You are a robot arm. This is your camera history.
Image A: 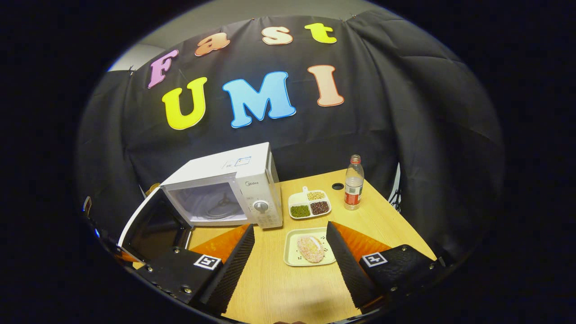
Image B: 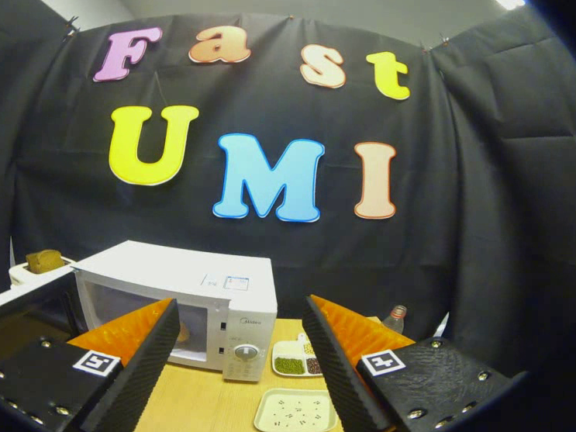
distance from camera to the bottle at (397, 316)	45 centimetres
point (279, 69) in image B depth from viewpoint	75 centimetres
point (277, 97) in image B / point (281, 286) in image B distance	72 centimetres
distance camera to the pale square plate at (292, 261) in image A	31 centimetres
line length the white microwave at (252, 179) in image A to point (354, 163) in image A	29 centimetres
